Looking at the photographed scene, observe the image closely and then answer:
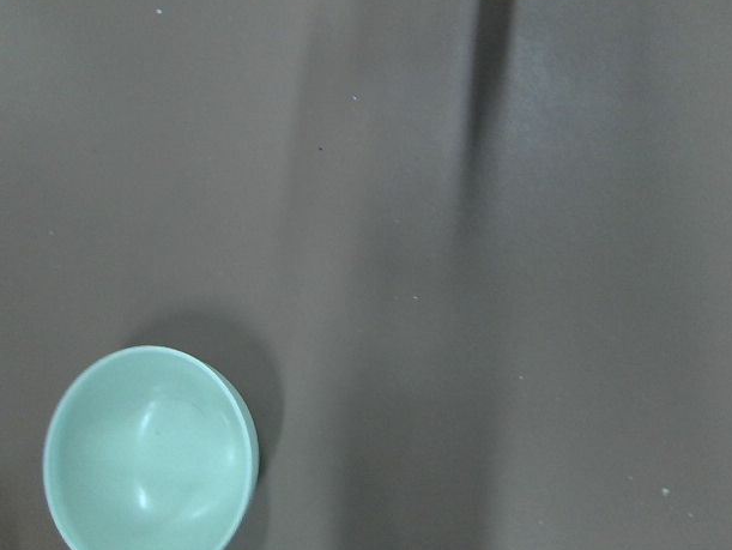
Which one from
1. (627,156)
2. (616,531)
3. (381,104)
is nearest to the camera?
(616,531)

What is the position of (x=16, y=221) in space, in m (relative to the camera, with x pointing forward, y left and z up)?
(0.434, 0.275, 0.042)

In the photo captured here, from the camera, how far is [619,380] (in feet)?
1.097

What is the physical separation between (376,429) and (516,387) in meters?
0.093

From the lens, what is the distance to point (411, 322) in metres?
0.364

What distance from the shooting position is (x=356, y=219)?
1.252ft

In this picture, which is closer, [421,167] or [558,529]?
[558,529]

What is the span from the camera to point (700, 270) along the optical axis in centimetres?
33.5

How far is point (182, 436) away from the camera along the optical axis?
1.236 ft

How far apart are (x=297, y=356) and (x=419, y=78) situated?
211mm

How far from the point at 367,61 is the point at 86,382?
286 millimetres

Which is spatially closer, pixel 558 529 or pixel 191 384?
pixel 558 529

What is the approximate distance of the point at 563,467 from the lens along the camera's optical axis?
1.093 feet

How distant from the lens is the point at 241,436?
14.26 inches

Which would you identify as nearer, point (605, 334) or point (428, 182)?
point (605, 334)

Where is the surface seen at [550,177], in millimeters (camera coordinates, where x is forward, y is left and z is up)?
(361, -120, 63)

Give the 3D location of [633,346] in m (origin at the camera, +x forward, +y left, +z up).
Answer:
(0.336, -0.162, -0.044)

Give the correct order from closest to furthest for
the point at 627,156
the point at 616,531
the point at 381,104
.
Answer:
the point at 616,531
the point at 627,156
the point at 381,104

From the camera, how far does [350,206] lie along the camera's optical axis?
1.260ft

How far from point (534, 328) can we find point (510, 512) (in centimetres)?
11.2

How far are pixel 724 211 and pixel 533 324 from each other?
13.4 cm

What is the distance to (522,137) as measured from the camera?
1.208 feet

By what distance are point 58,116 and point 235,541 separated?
350 mm
